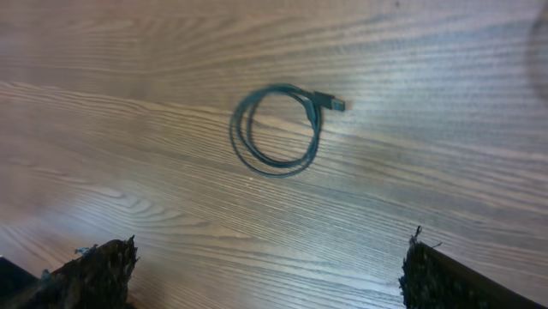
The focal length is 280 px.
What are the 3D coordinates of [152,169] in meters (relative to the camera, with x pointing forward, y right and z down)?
(0.440, -0.188, 0.026)

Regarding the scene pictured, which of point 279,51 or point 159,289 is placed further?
point 159,289

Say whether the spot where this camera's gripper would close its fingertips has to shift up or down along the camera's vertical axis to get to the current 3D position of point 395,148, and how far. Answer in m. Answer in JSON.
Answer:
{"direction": "up", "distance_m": 0.040}

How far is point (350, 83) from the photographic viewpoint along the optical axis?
0.304 m

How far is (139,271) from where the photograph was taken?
478 millimetres

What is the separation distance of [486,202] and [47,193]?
739mm

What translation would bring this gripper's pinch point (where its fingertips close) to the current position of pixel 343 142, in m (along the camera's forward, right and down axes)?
(0.219, 0.082, -0.046)

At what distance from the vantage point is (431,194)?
11.09 inches

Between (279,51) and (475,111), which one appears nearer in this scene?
(475,111)

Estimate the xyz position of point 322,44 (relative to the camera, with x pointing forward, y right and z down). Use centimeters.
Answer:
(31.2, 5.7, -12.2)

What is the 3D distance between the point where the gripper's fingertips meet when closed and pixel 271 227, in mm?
275

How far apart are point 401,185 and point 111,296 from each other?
280 mm

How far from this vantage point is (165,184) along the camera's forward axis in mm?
432

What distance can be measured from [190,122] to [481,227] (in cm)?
36.6

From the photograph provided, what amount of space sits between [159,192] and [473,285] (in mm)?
437

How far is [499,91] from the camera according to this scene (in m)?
0.251

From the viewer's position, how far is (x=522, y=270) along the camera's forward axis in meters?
0.257

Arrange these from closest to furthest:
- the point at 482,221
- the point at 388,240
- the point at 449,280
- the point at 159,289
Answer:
the point at 449,280 < the point at 482,221 < the point at 388,240 < the point at 159,289

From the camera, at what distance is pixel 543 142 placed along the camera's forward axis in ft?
0.794

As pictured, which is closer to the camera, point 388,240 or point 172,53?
point 388,240

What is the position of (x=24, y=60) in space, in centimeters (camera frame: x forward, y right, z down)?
(56.0, -50.3, -18.8)

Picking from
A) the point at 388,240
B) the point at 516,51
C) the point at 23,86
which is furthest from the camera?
the point at 23,86

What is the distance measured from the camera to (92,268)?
7.3 centimetres

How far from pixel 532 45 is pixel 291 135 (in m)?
0.236

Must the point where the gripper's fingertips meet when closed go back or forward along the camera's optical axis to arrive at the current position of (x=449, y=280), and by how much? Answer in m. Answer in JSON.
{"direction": "back", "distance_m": 0.022}

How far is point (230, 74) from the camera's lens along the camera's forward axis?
14.38 inches

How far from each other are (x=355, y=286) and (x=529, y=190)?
19.7 centimetres
